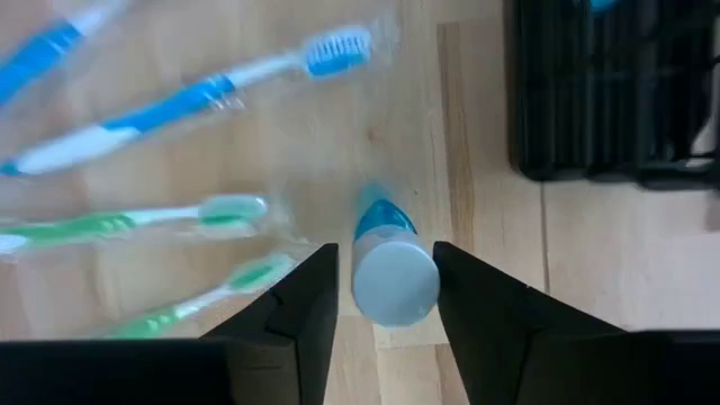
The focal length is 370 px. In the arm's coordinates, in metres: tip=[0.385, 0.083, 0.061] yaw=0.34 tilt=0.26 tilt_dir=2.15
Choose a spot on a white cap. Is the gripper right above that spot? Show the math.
White cap: at (393, 280)
Going straight down, the gripper lands at: (393, 261)
Offset right in the image ≈ -0.001 m
Offset up in the image ≈ 0.000 m
Image right, in the arm's axes = (cos(yaw), sin(yaw)) = (cos(0.34), sin(0.34)) = (0.943, 0.333)
Image up, in the arm's axes = (-sin(yaw), cos(yaw)) = (-0.333, 0.943)
Move = offset right × image right + offset up × image up = -0.001 × (0.943, 0.333) + 0.000 × (-0.333, 0.943) = (-0.001, 0.000) m
Target = tip + move = (0.385, 0.083) + (-0.001, 0.000) = (0.384, 0.083) m
Length of the move = √((-0.001)² + 0.000²) = 0.001 m
Lined up (within 0.02 m)? 0.001 < 0.02, so yes
